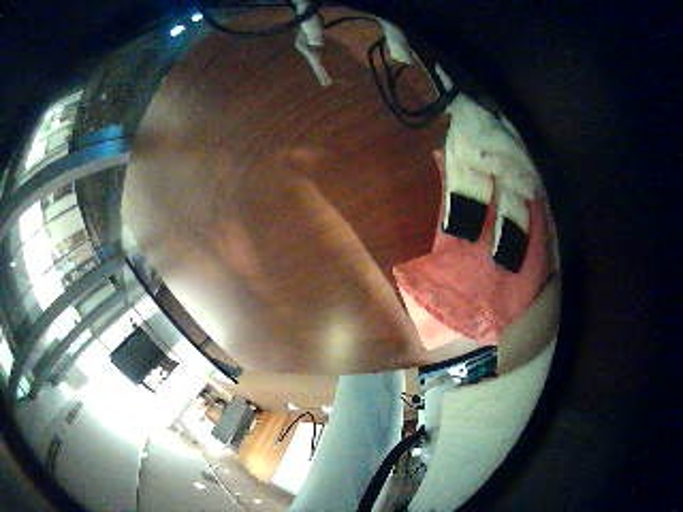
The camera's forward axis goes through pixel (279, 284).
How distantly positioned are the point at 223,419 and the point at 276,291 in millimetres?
7007

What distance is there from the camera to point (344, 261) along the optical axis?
157 millimetres

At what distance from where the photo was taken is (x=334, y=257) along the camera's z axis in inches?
6.28

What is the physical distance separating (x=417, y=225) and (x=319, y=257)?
0.334 ft

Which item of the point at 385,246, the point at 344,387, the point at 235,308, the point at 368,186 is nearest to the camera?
the point at 368,186

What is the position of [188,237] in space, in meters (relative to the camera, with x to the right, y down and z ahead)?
(-0.145, -0.076, 0.235)

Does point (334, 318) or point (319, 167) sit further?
point (334, 318)

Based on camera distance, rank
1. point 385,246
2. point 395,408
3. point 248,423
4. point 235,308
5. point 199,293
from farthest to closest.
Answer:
1. point 248,423
2. point 395,408
3. point 199,293
4. point 235,308
5. point 385,246

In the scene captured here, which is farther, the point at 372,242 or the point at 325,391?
the point at 325,391

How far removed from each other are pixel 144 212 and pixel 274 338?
1.230 feet

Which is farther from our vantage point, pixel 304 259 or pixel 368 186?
pixel 304 259

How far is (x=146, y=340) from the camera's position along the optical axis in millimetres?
3447

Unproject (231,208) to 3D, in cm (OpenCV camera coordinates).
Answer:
(-5.5, -9.1, 17.6)

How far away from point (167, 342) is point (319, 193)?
1.305m

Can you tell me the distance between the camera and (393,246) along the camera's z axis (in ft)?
0.416

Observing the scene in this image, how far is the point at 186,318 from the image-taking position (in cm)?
241.4

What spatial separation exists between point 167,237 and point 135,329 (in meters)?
4.453

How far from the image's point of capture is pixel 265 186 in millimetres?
146

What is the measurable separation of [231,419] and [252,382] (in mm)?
3193

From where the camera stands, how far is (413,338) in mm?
167

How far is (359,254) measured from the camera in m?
0.146

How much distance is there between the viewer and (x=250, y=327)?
30.3 centimetres

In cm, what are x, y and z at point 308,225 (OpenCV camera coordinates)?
(3.1, -5.9, 15.2)
